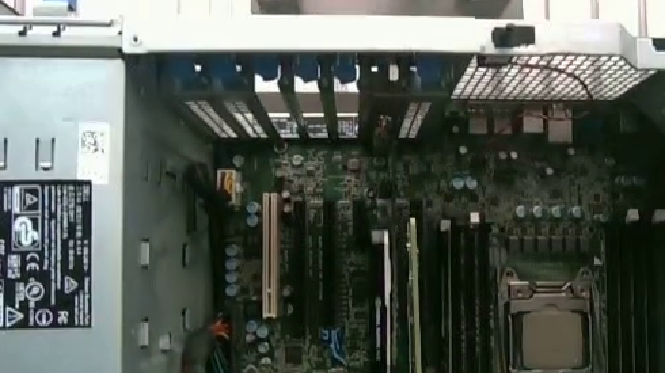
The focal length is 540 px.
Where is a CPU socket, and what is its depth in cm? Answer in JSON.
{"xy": [548, 350], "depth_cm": 38.1}
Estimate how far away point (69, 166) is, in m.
0.232
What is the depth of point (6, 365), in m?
0.227
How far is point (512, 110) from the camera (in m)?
0.375
